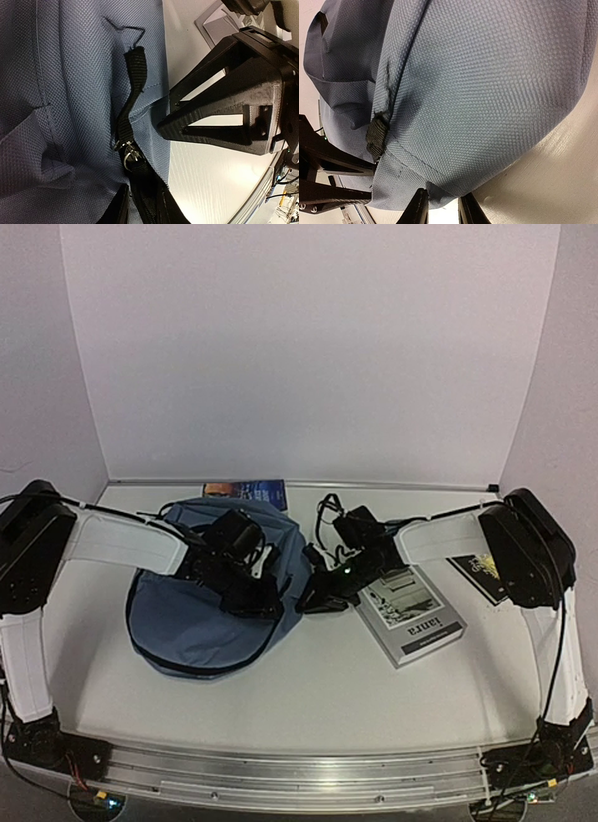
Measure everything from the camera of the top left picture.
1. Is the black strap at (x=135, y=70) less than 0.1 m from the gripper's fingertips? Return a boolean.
True
